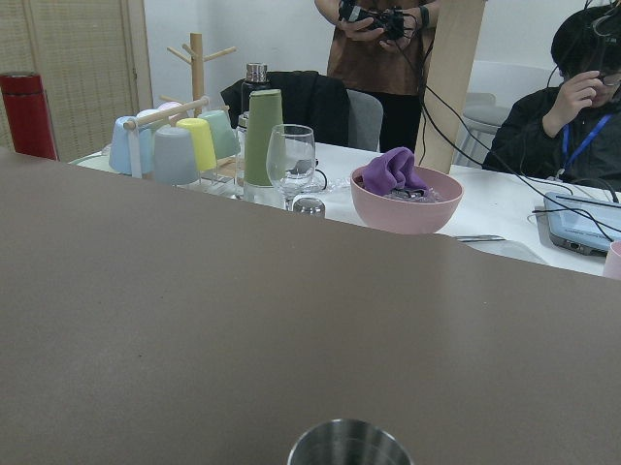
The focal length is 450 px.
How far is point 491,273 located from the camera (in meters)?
0.522

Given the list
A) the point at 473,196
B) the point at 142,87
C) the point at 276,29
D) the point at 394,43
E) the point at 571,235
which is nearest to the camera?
the point at 571,235

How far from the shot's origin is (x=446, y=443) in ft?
1.032

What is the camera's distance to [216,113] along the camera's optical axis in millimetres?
872

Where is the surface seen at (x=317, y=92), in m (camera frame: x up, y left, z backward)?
(0.433, -0.020, -1.368)

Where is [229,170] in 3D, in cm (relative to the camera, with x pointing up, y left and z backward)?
(14.9, 18.7, -103.3)

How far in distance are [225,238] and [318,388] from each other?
0.844 feet

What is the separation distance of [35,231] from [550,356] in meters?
0.572

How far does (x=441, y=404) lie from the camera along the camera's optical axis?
13.59 inches

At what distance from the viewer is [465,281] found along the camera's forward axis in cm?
50.3

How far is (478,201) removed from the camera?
1011mm

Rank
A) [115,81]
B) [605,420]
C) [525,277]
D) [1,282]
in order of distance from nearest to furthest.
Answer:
[605,420]
[1,282]
[525,277]
[115,81]

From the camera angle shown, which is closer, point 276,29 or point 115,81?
point 115,81

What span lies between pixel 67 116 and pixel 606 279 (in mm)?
1765

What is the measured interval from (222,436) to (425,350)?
189 millimetres

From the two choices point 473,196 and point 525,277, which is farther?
point 473,196

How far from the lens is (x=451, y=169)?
1.199m

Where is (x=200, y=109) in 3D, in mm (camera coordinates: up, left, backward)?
(255, 225, -918)

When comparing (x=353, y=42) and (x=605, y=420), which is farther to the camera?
(x=353, y=42)

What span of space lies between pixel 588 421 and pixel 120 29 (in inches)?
77.59

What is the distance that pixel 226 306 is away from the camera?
0.434 meters

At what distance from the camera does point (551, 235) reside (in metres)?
0.834
